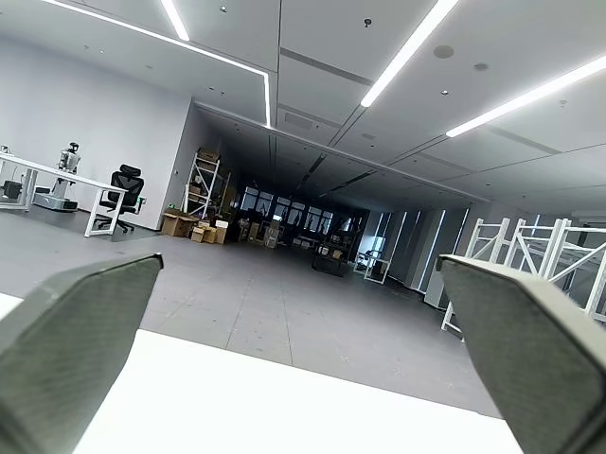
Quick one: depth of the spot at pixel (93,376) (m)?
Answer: Approx. 0.068 m
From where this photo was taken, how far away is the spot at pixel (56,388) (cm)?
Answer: Approx. 5.8 cm
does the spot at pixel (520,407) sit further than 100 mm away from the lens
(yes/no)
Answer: No
